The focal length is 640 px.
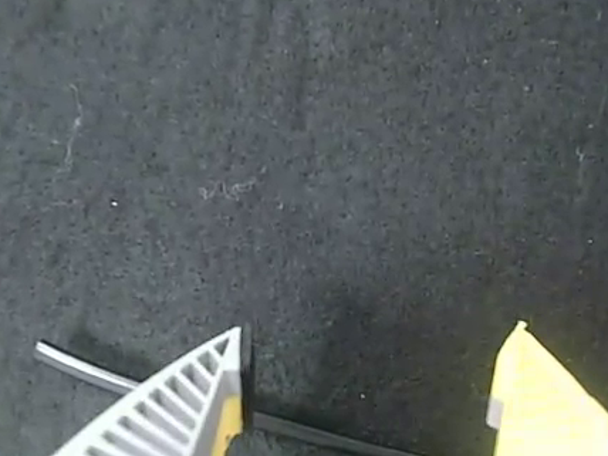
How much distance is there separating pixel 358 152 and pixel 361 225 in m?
0.02

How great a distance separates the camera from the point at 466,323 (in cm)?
14.8

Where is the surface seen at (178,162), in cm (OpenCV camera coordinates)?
(-3.0, -1.5, 15.2)

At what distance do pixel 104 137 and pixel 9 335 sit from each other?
0.170 feet

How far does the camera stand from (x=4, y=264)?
15.0 centimetres

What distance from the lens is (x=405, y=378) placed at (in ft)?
0.48

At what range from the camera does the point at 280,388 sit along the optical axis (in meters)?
0.15

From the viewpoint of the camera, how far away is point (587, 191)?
15.1 cm

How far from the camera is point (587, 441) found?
95mm

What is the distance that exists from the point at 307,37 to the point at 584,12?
0.213 ft

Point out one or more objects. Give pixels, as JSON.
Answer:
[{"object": "cable", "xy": [340, 446]}]

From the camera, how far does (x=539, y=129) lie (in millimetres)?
153

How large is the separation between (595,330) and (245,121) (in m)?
0.09

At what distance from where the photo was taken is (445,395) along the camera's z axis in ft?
0.48

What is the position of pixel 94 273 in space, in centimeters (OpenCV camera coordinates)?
(-4.9, 1.1, 15.0)
